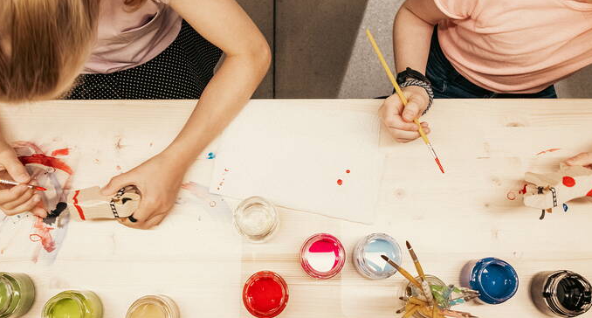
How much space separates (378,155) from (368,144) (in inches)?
1.0

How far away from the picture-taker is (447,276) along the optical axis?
63 cm

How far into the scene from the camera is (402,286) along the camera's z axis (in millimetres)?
623

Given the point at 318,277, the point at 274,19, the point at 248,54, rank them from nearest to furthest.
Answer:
1. the point at 318,277
2. the point at 248,54
3. the point at 274,19

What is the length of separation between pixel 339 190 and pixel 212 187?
207 millimetres

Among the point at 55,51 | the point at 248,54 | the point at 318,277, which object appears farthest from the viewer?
the point at 248,54

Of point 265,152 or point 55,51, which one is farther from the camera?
point 265,152

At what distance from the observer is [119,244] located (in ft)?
2.10

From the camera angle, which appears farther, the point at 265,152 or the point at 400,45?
the point at 400,45

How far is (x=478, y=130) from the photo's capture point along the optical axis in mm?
692

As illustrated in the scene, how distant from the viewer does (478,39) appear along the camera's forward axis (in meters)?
0.80

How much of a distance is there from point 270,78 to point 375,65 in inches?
14.5

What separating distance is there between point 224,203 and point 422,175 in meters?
0.32

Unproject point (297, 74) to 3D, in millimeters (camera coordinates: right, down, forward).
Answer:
(5, -294, 1440)

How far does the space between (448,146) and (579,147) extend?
0.71 feet

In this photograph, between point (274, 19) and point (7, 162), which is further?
point (274, 19)

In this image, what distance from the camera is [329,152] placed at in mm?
692

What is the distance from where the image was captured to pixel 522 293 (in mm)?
624

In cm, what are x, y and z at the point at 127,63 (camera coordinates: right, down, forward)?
(-35, -20, 86)

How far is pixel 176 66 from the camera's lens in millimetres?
903

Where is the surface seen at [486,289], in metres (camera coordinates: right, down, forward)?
(0.28, 0.19, 0.60)

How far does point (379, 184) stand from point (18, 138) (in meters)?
0.61

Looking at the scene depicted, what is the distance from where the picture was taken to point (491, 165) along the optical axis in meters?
0.68
